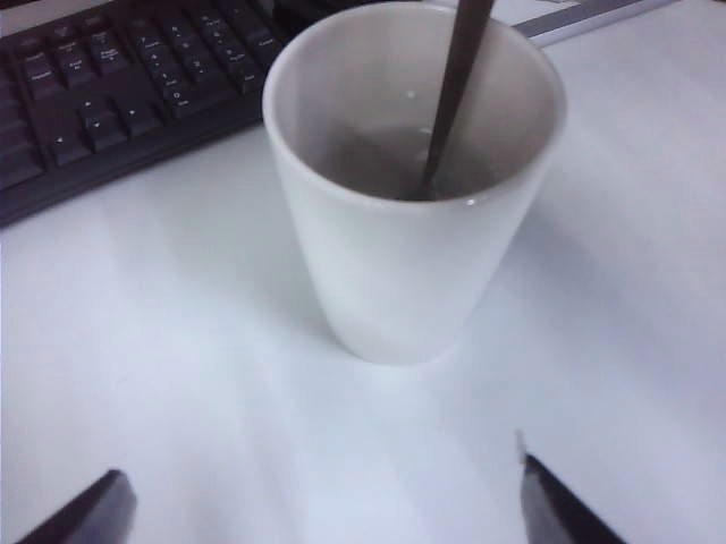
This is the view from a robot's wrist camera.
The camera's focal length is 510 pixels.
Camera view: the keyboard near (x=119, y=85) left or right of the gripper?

Left.

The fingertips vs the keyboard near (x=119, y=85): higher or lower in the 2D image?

Lower.

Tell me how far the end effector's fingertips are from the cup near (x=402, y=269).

Approximately 62 millimeters.

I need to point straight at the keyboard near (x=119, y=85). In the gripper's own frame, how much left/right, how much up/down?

Left 130 millimeters and up 32 millimeters.

